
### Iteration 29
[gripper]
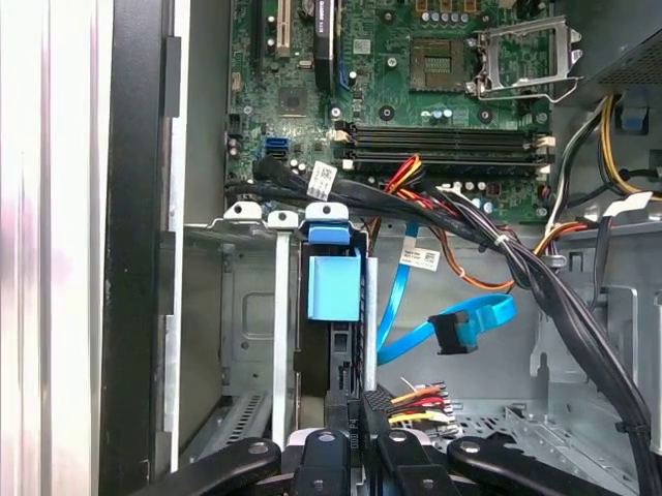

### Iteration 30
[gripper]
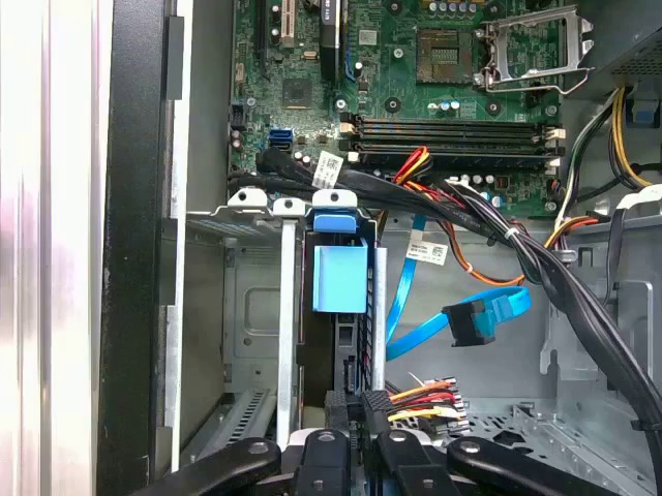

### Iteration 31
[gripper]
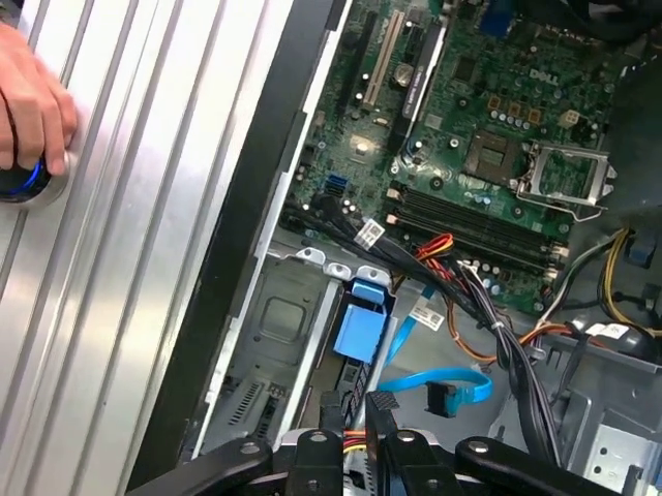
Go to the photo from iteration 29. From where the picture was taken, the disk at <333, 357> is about seventeen centimetres away.
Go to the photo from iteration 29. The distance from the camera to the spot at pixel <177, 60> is sixteen centimetres.
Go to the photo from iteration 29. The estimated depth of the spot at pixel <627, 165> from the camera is thirty-two centimetres.
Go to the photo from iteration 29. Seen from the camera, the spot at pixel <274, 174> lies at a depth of twenty-six centimetres.
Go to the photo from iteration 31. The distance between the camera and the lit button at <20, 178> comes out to thirty-four centimetres.
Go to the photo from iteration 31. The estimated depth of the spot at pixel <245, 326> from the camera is thirty-seven centimetres.
